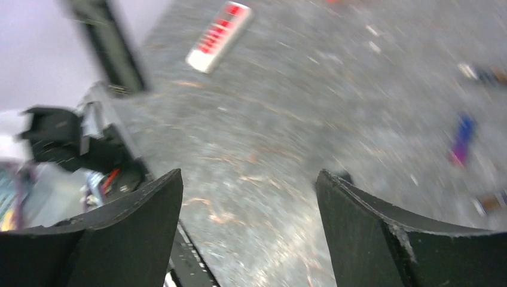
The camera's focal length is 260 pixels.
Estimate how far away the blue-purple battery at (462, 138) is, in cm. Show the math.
Real span: about 4.7 cm
Edges: (456, 164), (469, 114)
Apparent span = sqrt((469 - 456)^2 + (164 - 114)^2) = 52 px
Distance = focal length * real span / apparent span = 260 * 4.7 / 52 = 23.5 cm
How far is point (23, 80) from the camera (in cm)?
59.0
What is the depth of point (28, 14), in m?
0.54
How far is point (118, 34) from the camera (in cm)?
15.2
